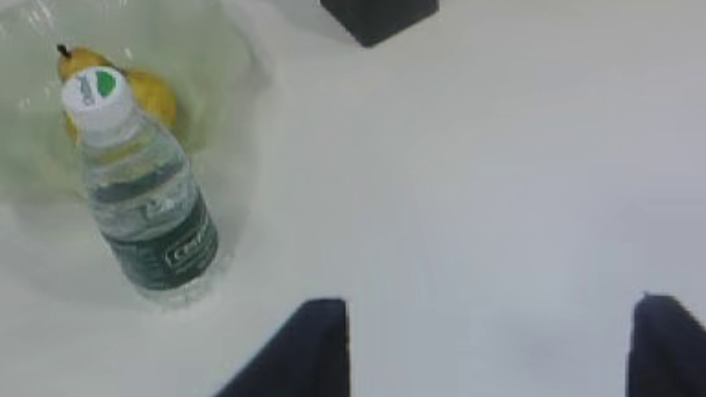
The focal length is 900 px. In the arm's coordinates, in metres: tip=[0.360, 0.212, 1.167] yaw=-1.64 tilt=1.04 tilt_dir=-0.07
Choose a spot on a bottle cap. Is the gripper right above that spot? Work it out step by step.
Bottle cap: pixel (96, 94)
Where the gripper would land: below the picture
Gap right in the picture ~ -0.192 m
Gap up in the picture ~ 0.245 m
Picture right, in the arm's axes = (cos(yaw), sin(yaw)) = (cos(-1.64), sin(-1.64)) = (-0.069, -0.998)
Picture up, in the arm's axes = (-sin(yaw), cos(yaw)) = (0.998, -0.069)
Move = gap right * picture right + gap up * picture up = -0.192 * (-0.069, -0.998) + 0.245 * (0.998, -0.069) = (0.258, 0.175) m
Target = tip + move = (0.360, 0.212) + (0.258, 0.175) = (0.618, 0.387) m
Distance to move = sqrt(0.258**2 + 0.175**2) = 0.312 m
Lined up (within 0.02 m)? 0.312 >= 0.02, so no
